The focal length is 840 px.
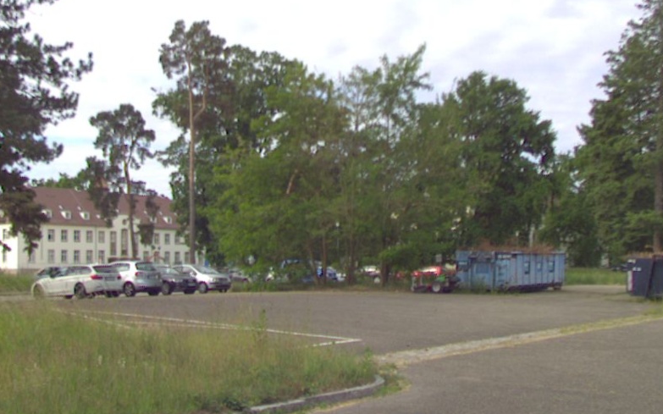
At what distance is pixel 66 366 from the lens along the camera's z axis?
342 inches

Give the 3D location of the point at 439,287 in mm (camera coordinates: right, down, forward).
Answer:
(4309, 3209, 35093)

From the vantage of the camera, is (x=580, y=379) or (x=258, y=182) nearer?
(x=580, y=379)

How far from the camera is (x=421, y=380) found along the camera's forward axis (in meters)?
11.1

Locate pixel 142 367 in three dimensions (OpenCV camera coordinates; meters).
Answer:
(-2.08, 1.70, 9.06)

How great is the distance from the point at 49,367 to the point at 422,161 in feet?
95.6

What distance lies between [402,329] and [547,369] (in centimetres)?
635

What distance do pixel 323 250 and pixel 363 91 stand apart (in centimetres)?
710

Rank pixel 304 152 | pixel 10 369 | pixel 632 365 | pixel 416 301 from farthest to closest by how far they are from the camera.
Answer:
pixel 304 152, pixel 416 301, pixel 632 365, pixel 10 369

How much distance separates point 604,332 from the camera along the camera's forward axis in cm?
1858

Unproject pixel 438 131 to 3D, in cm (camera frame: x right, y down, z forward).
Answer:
(445, -309, 3667)

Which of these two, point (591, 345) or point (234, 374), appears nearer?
point (234, 374)

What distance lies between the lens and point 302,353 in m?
10.5

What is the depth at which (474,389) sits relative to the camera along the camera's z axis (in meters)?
10.2

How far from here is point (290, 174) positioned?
40.4 metres

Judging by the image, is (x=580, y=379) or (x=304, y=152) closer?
(x=580, y=379)

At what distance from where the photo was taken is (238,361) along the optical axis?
10.0 m

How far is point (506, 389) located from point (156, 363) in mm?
4128

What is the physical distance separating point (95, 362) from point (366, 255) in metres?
30.0

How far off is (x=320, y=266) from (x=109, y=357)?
31000mm

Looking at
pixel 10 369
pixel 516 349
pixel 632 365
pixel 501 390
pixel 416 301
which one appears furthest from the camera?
pixel 416 301

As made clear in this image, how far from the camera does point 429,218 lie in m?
38.5

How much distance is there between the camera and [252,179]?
39.4m
